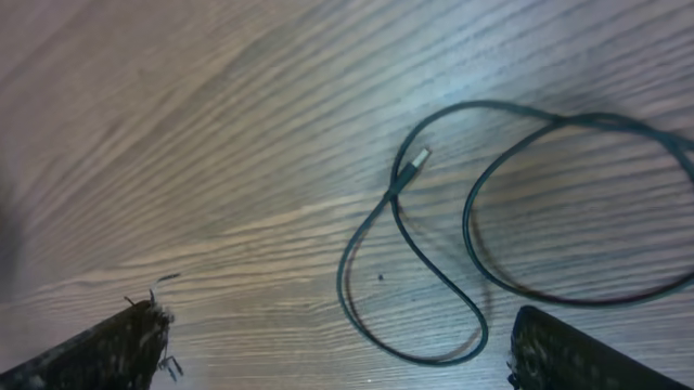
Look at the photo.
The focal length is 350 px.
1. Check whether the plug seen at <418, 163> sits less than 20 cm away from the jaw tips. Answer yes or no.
yes
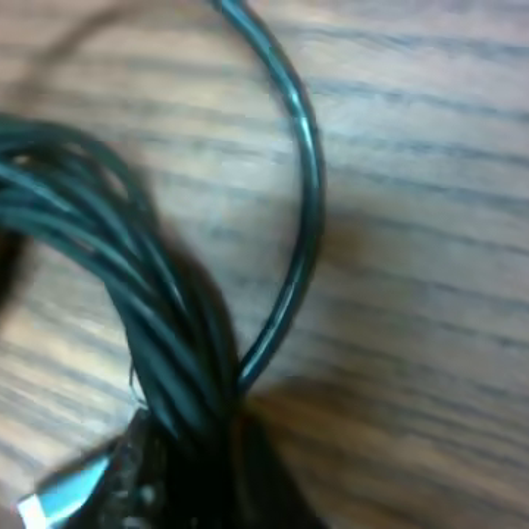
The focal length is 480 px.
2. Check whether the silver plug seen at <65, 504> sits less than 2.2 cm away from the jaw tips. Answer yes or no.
no
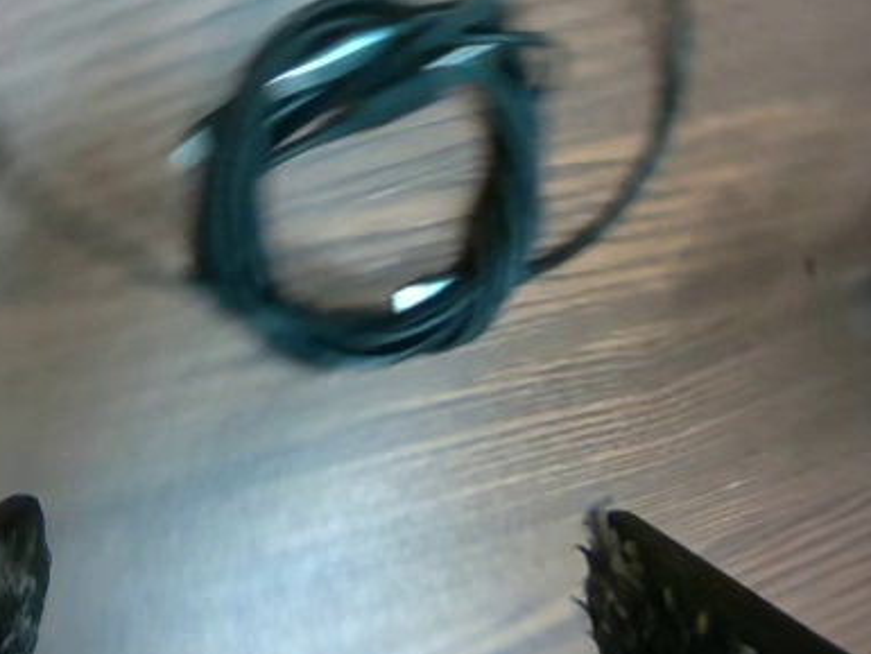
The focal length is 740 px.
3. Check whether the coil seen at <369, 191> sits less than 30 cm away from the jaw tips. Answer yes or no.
yes
